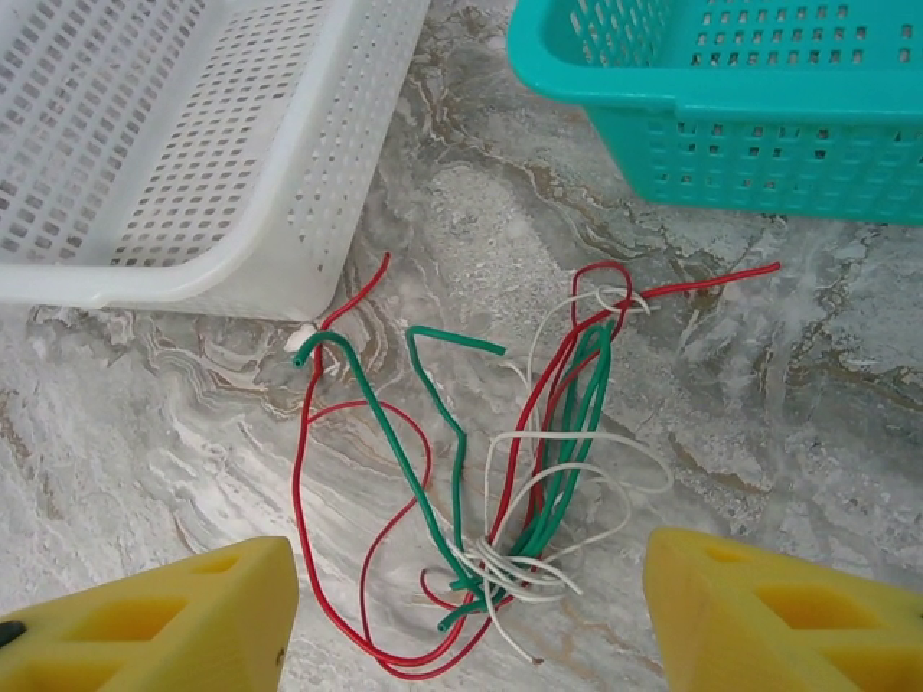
[request] If a spotlight crossed the photo starting at the left edge, would it light the white basket at (191, 143) after or before lighting the centre?
[reply] Before
[request] Cutting the print down the middle and keeping only the right piece, would you still have most of the teal basket at (770, 107)?
[reply] Yes
